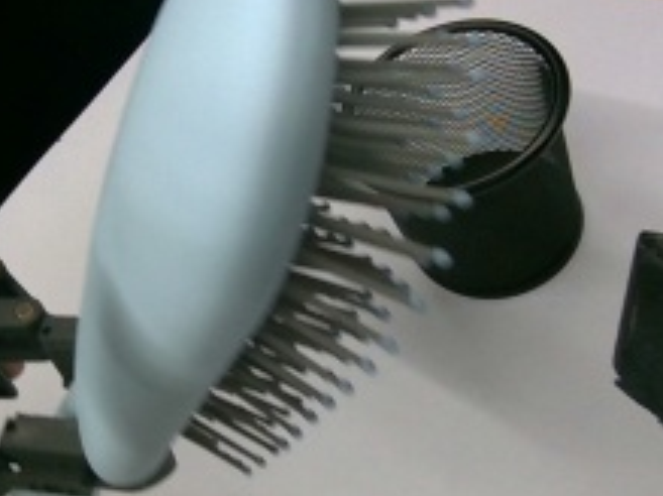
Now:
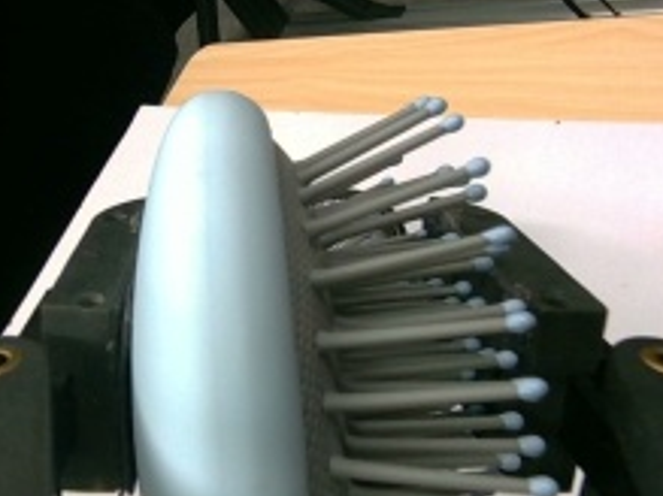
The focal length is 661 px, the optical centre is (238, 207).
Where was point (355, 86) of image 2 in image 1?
out of view
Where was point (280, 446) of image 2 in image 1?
moved
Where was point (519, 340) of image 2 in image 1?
on the gripper
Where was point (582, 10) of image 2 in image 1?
out of view
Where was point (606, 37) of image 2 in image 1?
out of view
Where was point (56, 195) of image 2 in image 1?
[108, 44]
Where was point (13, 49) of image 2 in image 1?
out of view
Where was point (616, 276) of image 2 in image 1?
out of view
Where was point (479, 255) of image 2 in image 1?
on the gripper
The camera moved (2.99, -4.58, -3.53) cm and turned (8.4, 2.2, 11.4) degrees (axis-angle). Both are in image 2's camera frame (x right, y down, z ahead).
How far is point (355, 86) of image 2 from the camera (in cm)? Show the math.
In image 1: out of view, so can't triangulate
Depth by eye: about 53.1 cm
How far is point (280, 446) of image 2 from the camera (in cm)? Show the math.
In image 1: it moved, so can't triangulate
Depth by eye: about 6.4 cm
